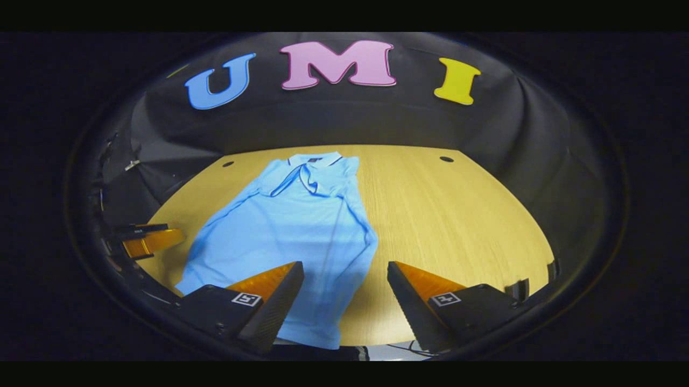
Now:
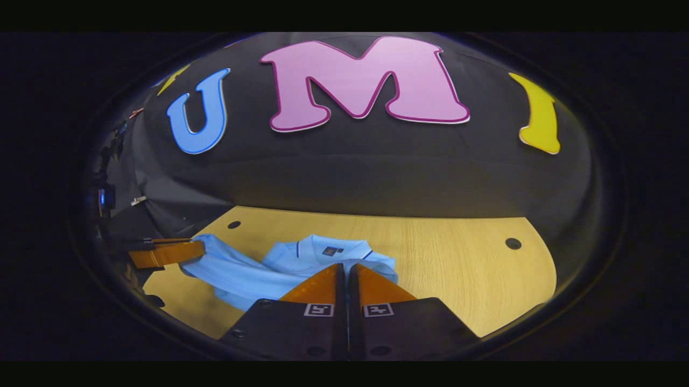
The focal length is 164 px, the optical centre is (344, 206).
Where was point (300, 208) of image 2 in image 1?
[284, 144]
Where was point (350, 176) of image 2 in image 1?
[325, 114]
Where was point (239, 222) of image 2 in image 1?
[232, 162]
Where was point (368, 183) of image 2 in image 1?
[335, 119]
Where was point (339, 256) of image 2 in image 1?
[320, 161]
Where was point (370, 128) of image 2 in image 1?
[339, 88]
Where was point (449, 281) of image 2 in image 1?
[398, 170]
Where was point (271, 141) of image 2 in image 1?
[277, 94]
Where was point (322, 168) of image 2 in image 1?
[307, 110]
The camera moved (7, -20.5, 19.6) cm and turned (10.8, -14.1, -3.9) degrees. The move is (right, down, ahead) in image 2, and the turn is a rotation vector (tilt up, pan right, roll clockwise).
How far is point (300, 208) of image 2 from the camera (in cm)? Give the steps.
Same point in image 1: (284, 144)
Lens distortion: too large to triangulate
Depth ≈ 53.9 cm
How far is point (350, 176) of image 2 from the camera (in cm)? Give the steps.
Same point in image 1: (325, 114)
Lens distortion: too large to triangulate
Depth ≈ 37.9 cm
